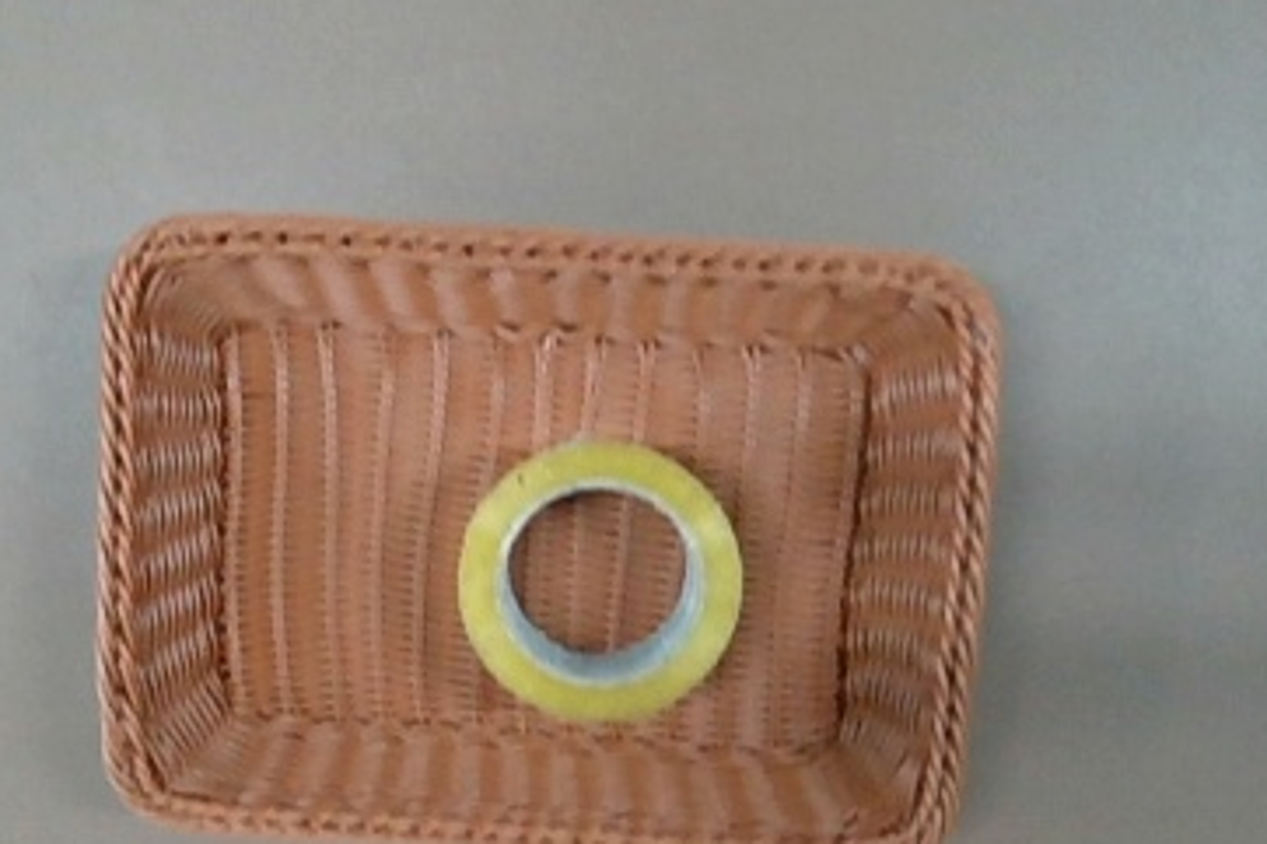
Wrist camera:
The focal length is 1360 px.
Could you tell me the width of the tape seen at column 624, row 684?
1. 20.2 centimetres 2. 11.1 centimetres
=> 2. 11.1 centimetres
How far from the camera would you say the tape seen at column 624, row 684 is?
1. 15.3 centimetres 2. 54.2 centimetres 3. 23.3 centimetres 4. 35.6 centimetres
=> 2. 54.2 centimetres
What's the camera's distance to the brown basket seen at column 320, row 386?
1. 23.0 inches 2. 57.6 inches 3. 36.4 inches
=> 1. 23.0 inches
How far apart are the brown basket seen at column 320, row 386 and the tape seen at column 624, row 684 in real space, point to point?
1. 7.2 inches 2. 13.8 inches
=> 1. 7.2 inches
